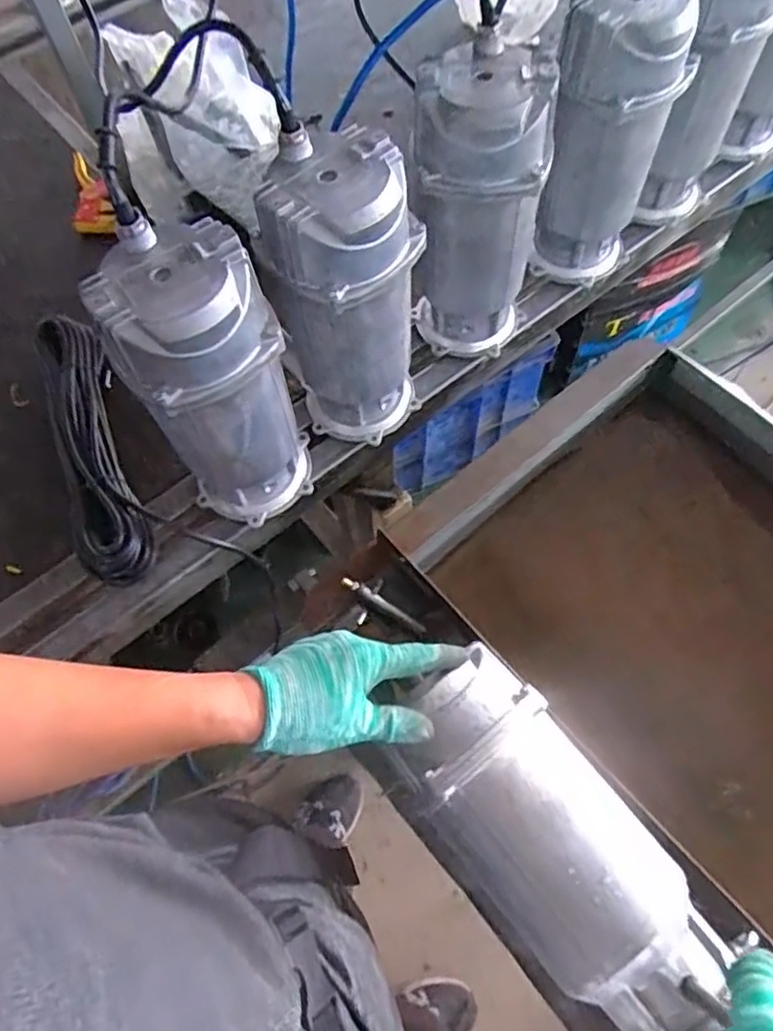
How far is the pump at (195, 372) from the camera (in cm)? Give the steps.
Endpoints: (139, 215), (275, 517)
Physical size ~ 30.4 cm
Apparent size = sqrt((275 - 139)**2 + (517 - 215)**2) = 331 px
Focal length ~ 640 px
Depth = focal length * physical size / apparent size = 640 * 30.4 / 331 = 58.8 cm
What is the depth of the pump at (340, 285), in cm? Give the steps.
Endpoints: (354, 124), (366, 444)
Physical size ~ 31.2 cm
Apparent size = sqrt((366 - 354)**2 + (444 - 124)**2) = 320 px
Depth = focal length * physical size / apparent size = 640 * 31.2 / 320 = 62.4 cm
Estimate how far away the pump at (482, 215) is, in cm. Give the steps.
Endpoints: (479, 37), (447, 354)
Physical size ~ 33.8 cm
Apparent size = sqrt((479 - 447)**2 + (354 - 37)**2) = 319 px
Depth = focal length * physical size / apparent size = 640 * 33.8 / 319 = 67.8 cm
